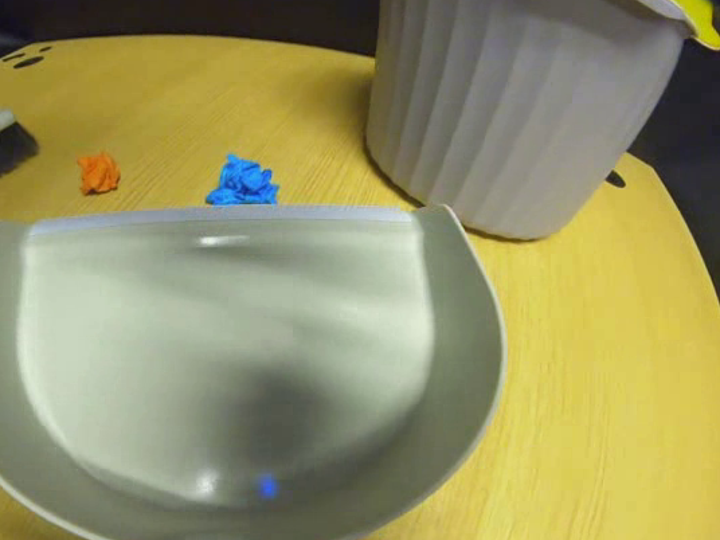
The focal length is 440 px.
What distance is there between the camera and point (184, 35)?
0.549 metres

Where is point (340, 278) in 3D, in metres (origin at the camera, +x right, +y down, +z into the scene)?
(-0.009, 0.004, 0.196)

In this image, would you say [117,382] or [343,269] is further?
[343,269]

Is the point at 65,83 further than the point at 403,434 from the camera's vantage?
Yes

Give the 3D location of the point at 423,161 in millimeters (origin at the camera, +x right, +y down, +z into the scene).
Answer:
(46, -83, 284)

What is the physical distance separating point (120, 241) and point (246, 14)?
550 mm

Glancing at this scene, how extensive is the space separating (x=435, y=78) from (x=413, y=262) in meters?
0.130

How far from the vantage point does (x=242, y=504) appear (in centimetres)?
13.4

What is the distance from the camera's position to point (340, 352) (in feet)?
0.590

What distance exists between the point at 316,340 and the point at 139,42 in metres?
0.637

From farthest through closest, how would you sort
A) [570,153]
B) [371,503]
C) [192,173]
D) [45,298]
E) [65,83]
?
[65,83] → [192,173] → [570,153] → [45,298] → [371,503]

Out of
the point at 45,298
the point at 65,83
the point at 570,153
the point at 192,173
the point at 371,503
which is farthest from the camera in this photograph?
the point at 65,83

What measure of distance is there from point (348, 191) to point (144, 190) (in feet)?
0.495

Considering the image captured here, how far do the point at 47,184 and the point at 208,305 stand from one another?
0.759 ft

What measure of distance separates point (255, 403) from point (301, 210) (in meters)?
0.101

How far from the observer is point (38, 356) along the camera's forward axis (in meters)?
0.145

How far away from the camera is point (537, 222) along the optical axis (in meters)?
0.291

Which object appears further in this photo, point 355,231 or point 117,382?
point 355,231

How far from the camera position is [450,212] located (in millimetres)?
200

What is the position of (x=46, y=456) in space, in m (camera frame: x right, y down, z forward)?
(-0.113, 0.077, 0.113)

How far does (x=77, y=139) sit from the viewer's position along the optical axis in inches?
12.78

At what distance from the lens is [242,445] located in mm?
150

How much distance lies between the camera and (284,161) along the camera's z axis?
331 mm
